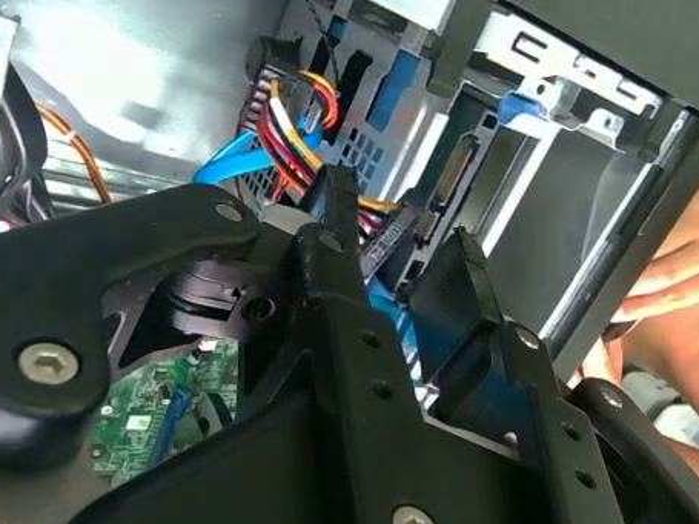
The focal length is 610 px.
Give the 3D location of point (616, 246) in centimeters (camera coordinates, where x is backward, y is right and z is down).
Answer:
(-22.3, 9.8, -0.6)

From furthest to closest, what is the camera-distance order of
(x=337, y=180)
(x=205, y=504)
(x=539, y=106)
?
(x=539, y=106), (x=337, y=180), (x=205, y=504)

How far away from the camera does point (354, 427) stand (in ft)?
0.24

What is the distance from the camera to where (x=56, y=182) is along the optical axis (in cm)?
28.5

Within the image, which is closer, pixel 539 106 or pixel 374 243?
pixel 374 243

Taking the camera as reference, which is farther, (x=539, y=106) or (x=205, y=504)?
(x=539, y=106)

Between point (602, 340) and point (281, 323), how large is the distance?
1.450 feet

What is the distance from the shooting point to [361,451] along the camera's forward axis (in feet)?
0.23

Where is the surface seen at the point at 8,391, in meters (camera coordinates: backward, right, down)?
(-0.060, -0.034, 0.013)

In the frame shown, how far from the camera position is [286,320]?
0.11m

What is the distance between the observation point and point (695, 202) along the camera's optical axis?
490mm

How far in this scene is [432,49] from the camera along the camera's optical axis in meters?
0.15

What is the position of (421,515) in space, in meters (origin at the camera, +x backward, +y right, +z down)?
(-0.065, 0.008, 0.027)

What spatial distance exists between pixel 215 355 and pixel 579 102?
0.26m

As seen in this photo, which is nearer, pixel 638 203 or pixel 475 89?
pixel 475 89

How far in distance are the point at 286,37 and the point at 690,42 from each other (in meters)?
0.17

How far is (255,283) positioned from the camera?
11.5cm

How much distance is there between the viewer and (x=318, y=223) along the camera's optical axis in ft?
0.42

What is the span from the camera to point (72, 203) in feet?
0.97

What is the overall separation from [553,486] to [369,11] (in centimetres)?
19.8

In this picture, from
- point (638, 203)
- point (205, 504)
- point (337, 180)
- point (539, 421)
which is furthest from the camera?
point (638, 203)

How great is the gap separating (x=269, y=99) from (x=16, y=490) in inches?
5.13

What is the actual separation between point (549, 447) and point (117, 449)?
0.35 metres
